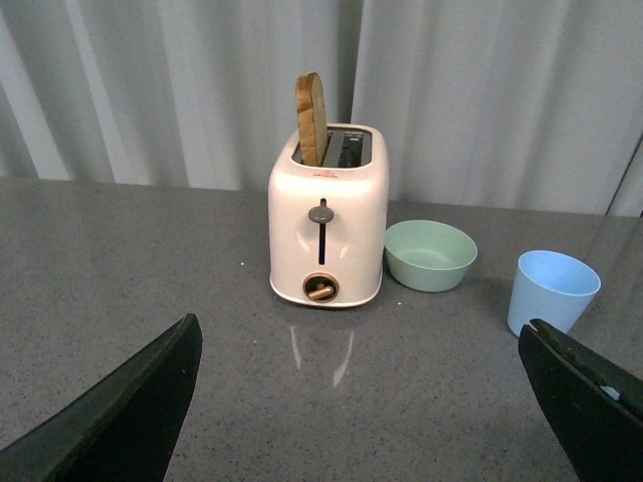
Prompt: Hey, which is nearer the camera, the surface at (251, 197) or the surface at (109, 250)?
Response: The closer one is the surface at (109, 250).

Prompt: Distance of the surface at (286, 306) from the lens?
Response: Maybe 47.6 cm.

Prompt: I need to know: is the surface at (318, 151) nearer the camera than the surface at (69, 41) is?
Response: Yes

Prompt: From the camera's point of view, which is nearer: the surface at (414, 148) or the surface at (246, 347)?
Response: Should be the surface at (246, 347).

